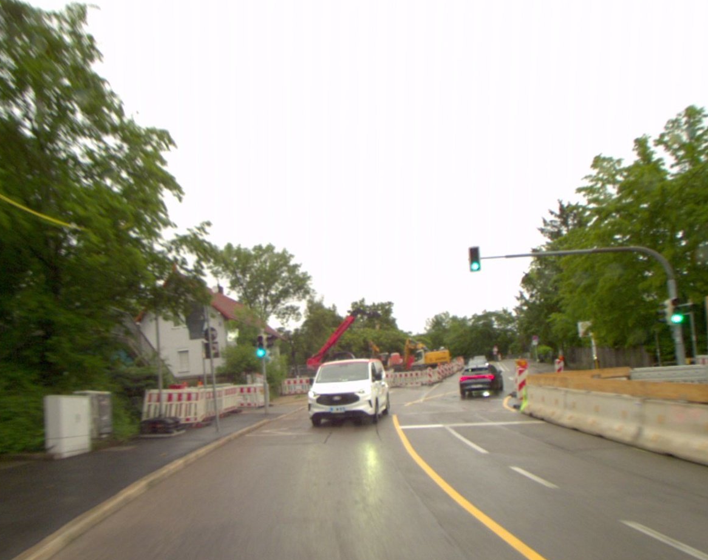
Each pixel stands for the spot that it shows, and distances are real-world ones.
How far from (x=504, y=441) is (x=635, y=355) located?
21.7 m

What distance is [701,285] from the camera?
97.7ft

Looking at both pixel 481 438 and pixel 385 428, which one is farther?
pixel 385 428

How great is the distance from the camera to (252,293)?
2414 inches

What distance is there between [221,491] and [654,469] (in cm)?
716

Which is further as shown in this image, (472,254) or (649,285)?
(649,285)

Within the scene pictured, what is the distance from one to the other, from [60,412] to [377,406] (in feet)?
30.9

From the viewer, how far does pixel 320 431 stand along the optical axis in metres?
13.9

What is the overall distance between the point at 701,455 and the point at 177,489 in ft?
24.9

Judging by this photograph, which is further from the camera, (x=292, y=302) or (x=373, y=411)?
(x=292, y=302)

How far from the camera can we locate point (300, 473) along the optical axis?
8185mm

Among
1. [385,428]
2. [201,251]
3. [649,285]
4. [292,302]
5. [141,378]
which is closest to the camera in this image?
[201,251]

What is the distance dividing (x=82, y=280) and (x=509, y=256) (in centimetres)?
1581

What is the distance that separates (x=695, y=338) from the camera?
87.7ft

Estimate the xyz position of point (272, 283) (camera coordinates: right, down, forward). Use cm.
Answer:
(-996, 57, 6517)

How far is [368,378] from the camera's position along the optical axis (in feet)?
56.0

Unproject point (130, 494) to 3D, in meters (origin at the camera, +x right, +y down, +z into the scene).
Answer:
(-3.00, 2.82, 6.68)

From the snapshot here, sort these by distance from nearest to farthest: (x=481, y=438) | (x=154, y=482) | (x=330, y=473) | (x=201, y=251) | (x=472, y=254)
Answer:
(x=154, y=482)
(x=330, y=473)
(x=481, y=438)
(x=201, y=251)
(x=472, y=254)

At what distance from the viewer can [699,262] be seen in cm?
2919

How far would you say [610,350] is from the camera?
35.3m

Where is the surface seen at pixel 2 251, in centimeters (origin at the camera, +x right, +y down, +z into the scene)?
(-847, -74, 1247)

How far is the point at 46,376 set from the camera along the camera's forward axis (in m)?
11.8

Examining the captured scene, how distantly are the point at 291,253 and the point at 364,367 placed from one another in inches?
1922
